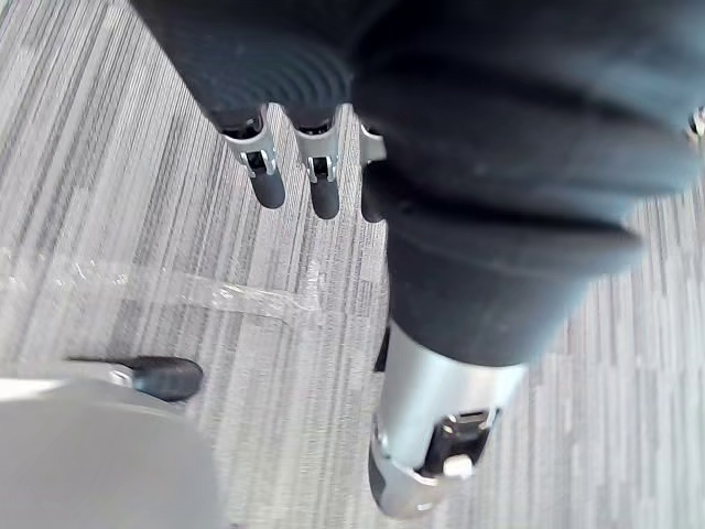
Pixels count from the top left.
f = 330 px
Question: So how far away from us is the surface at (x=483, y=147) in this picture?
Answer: 4.4 centimetres

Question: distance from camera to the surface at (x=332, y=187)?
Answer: 18.1 centimetres

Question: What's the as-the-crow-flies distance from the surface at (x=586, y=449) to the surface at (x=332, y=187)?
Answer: 113.7 centimetres

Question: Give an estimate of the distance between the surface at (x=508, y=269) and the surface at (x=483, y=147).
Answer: 1.7 centimetres

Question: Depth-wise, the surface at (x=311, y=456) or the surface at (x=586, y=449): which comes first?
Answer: the surface at (x=311, y=456)

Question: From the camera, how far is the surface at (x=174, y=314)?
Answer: 53.3 centimetres

